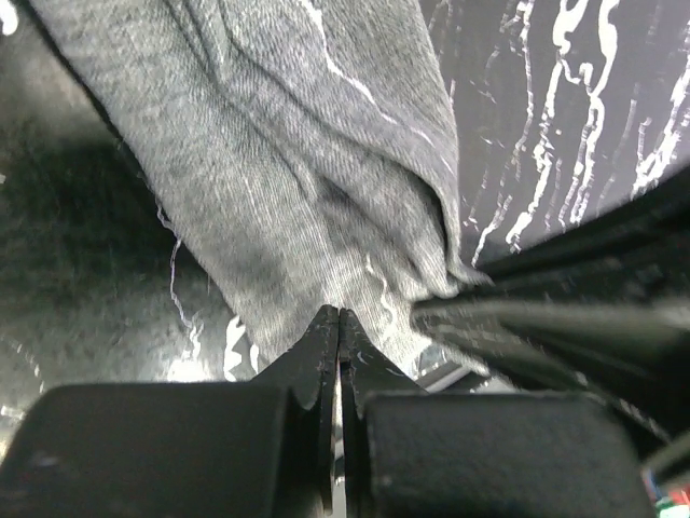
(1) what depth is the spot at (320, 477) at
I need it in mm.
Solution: 63mm
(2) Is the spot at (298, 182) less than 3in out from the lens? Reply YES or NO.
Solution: NO
